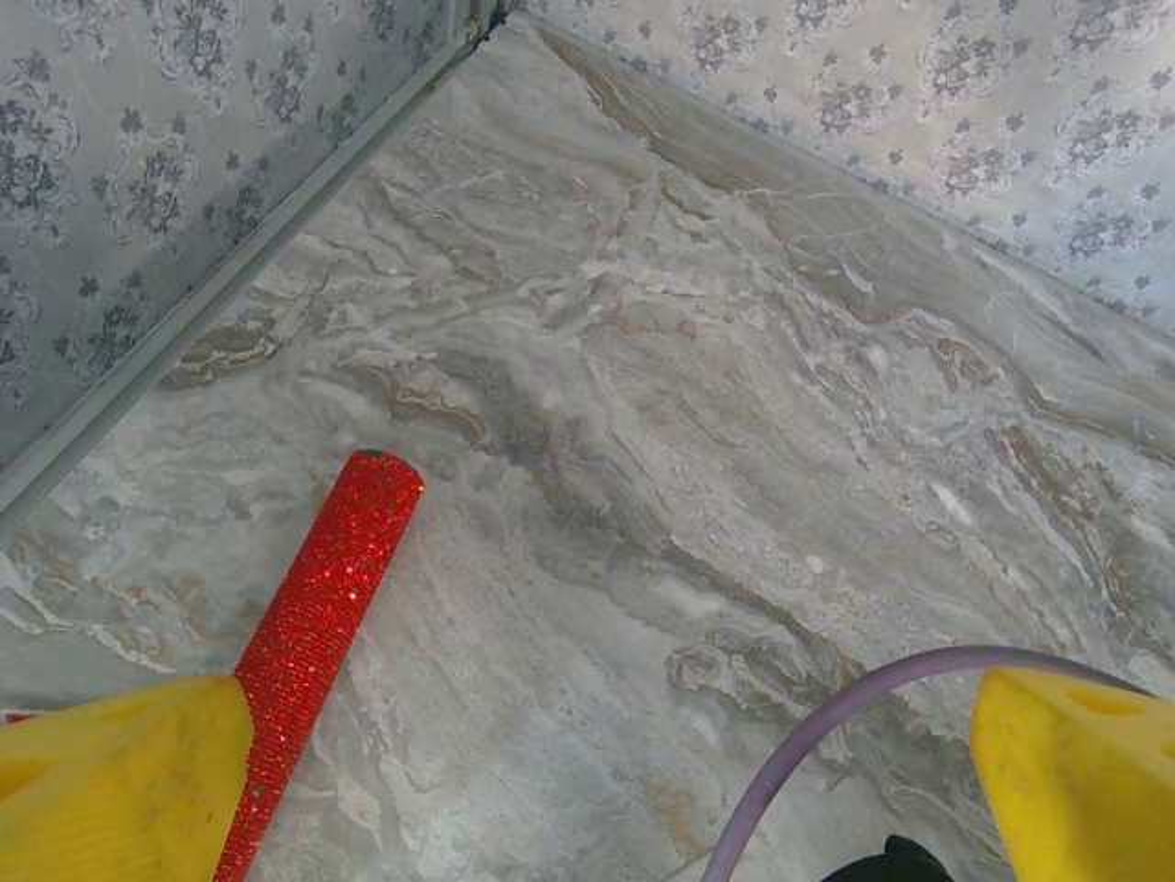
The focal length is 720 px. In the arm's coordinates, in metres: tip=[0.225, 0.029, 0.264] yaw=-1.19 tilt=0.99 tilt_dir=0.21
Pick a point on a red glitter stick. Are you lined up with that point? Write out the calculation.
Red glitter stick: at (313, 623)
Spot straight below the gripper: (457, 812)
Error right in the picture ≈ -0.068 m
Error up in the picture ≈ 0.066 m
Picture right, in the arm's axes = (cos(yaw), sin(yaw)) = (cos(-1.19), sin(-1.19)) = (0.372, -0.928)
Picture up, in the arm's axes = (-sin(yaw), cos(yaw)) = (0.928, 0.372)
Move = error right × picture right + error up × picture up = -0.068 × (0.372, -0.928) + 0.066 × (0.928, 0.372) = (0.036, 0.088) m
Goal = tip + move = (0.225, 0.029) + (0.036, 0.088) = (0.261, 0.117) m
Distance to move = √(0.036² + 0.088²) = 0.095 m
Lined up (within 0.02 m)? 0.095 ≥ 0.02, so no
